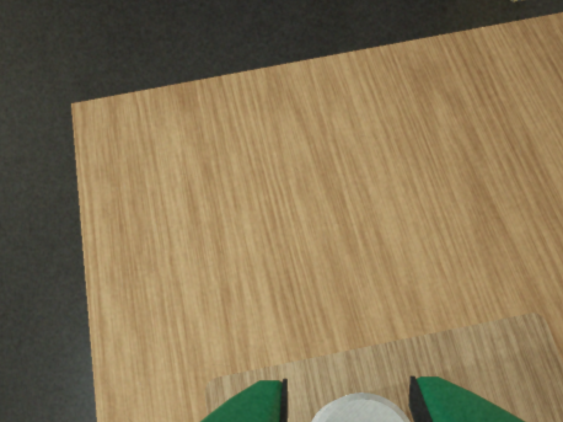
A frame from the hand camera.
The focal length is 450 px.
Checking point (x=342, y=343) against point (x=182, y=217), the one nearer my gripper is point (x=342, y=343).
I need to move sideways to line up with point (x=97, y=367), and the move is 19.4 cm to the left.
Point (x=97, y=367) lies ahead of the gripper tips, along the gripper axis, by 25.1 cm.
